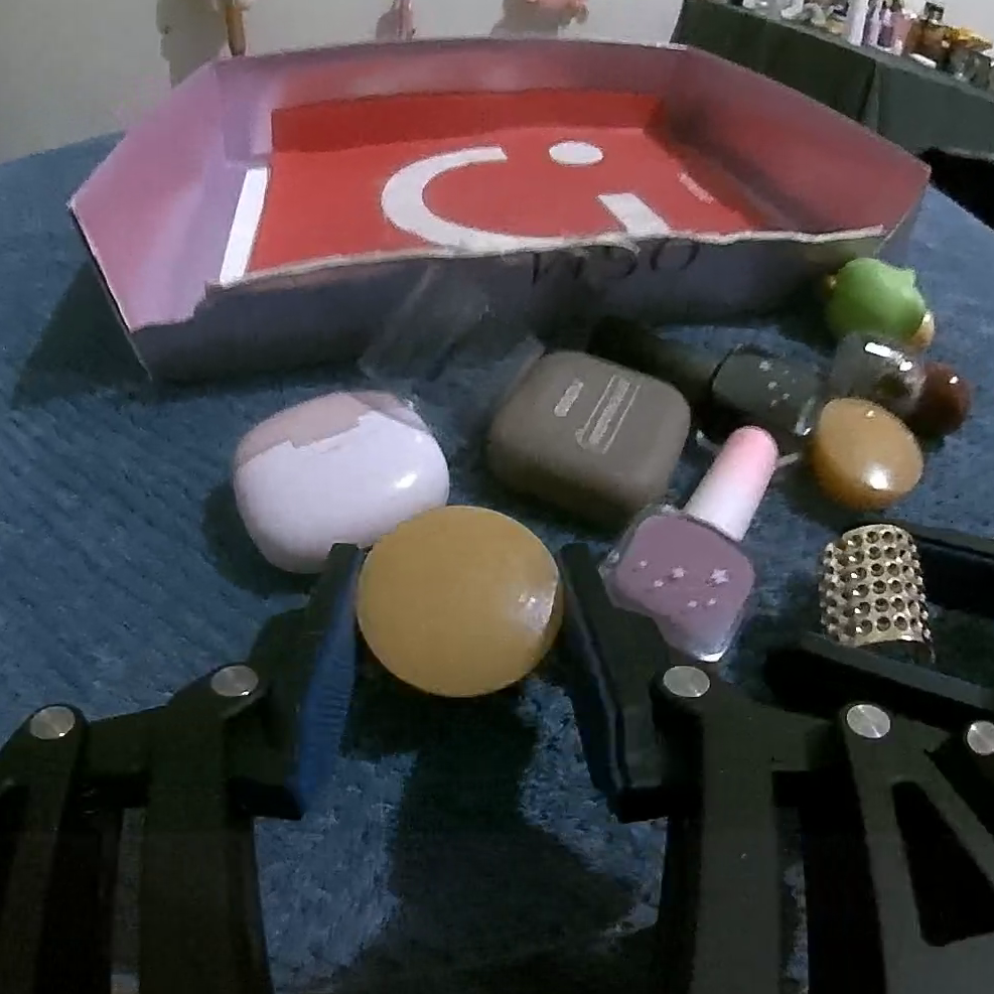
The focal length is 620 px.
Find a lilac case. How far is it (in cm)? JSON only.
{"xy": [341, 482], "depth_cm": 13.9}
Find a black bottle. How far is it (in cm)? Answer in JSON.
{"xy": [724, 377], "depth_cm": 17.1}
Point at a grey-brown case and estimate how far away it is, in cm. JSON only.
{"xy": [588, 437], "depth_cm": 15.4}
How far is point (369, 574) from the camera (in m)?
0.11
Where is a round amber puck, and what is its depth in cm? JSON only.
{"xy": [459, 615], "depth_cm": 10.4}
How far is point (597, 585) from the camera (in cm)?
10.4
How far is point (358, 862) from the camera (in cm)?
9.5
